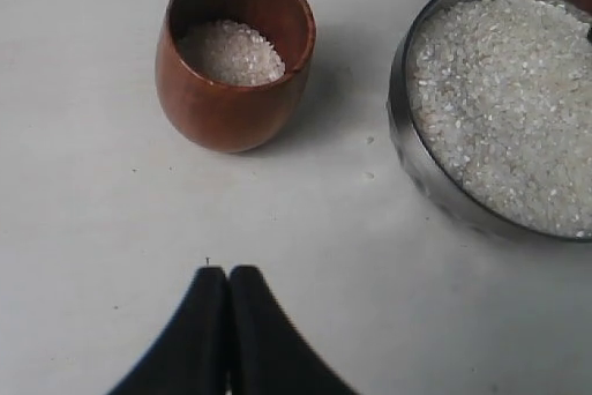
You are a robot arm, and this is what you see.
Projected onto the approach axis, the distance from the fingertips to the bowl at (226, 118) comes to 146 millimetres.
